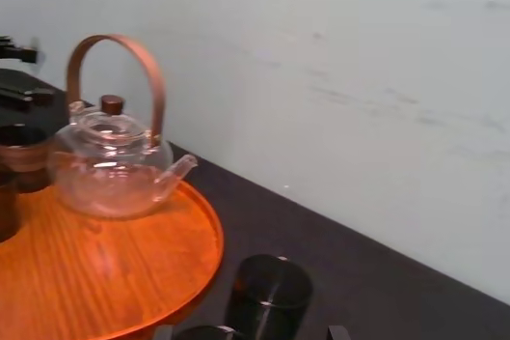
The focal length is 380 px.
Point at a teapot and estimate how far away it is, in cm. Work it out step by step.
Position in the image: (112, 168)
Opposite edges: (75, 50), (141, 214)
Size in pixels = √((141 - 75)² + (214 - 50)²) = 177 px
Actual size ≈ 18.8 cm
Depth = focal length · actual size / size in pixels = 380 · 18.8 / 177 = 40.4 cm
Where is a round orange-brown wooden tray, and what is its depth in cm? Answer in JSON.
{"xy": [75, 290], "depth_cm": 33.4}
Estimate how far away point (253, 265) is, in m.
0.340
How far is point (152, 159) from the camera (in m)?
0.424
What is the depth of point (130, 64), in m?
0.674
